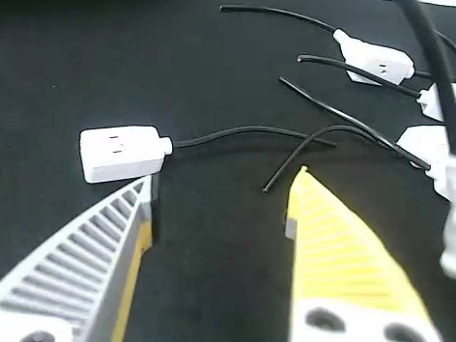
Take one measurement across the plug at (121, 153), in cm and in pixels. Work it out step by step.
Real span ≈ 5.6 cm
Endpoints: (81, 157), (171, 149)
Span in pixels = √((171 - 81)² + (157 - 149)²) = 90 px
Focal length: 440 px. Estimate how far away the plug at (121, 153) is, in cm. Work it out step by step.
Depth = focal length · real span / span in pixels = 440 · 5.6 / 90 = 27.4 cm
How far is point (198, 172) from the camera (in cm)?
28.9
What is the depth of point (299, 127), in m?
0.333
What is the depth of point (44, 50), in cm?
34.6
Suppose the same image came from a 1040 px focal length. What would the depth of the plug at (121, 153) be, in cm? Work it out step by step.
Depth = focal length · real span / span in pixels = 1040 · 5.6 / 90 = 64.7 cm
